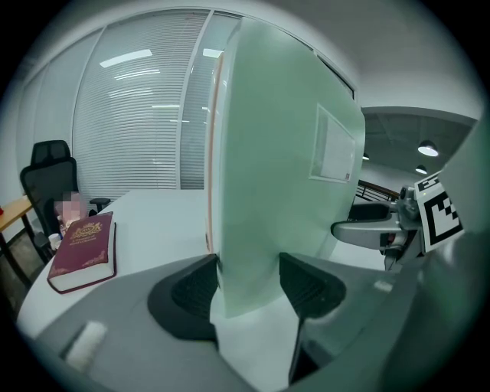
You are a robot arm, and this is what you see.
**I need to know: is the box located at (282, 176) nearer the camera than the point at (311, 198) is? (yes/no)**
Yes.

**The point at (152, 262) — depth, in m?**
0.181 m.

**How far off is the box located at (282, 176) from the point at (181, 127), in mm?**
850 mm.

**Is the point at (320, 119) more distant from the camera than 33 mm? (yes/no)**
Yes.

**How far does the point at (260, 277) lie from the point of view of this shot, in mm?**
96 mm.

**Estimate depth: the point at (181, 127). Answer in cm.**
63.0 cm.

